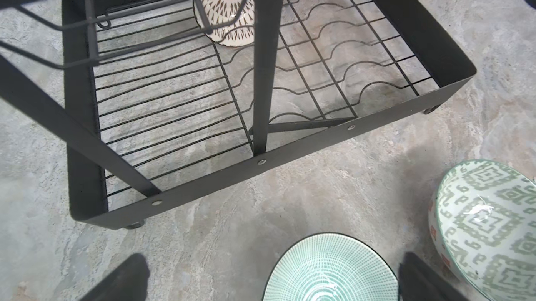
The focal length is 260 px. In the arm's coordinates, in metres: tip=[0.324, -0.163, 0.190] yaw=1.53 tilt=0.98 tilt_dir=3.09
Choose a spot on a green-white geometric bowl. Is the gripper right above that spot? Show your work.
Green-white geometric bowl: pixel (501, 234)
Going straight down, the gripper lands at: (266, 273)
Error right in the picture ≈ 0.239 m
Error up in the picture ≈ 0.031 m
Picture right, in the arm's axes = (cos(yaw), sin(yaw)) = (cos(1.53), sin(1.53)) = (0.041, 0.999)
Picture up, in the arm's axes = (-sin(yaw), cos(yaw)) = (-0.999, 0.041)
Move = error right × picture right + error up × picture up = 0.239 × (0.041, 0.999) + 0.031 × (-0.999, 0.041) = (-0.021, 0.240) m
New position = tip + move = (0.324, -0.163) + (-0.021, 0.240) = (0.303, 0.077) m
Distance to move = √((-0.021)² + 0.240²) = 0.241 m
Lined up (within 0.02 m)? 0.241 ≥ 0.02, so no
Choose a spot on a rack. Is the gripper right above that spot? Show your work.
Rack: pixel (185, 113)
Going straight down, the gripper lands at: (266, 273)
Error right in the picture ≈ -0.101 m
Error up in the picture ≈ 0.162 m
Picture right, in the arm's axes = (cos(yaw), sin(yaw)) = (cos(1.53), sin(1.53)) = (0.041, 0.999)
Picture up, in the arm's axes = (-sin(yaw), cos(yaw)) = (-0.999, 0.041)
Move = error right × picture right + error up × picture up = -0.101 × (0.041, 0.999) + 0.162 × (-0.999, 0.041) = (-0.166, -0.094) m
New position = tip + move = (0.324, -0.163) + (-0.166, -0.094) = (0.158, -0.257) m
Distance to move = √((-0.166)² + (-0.094)²) = 0.191 m
Lined up (within 0.02 m)? 0.191 ≥ 0.02, so no
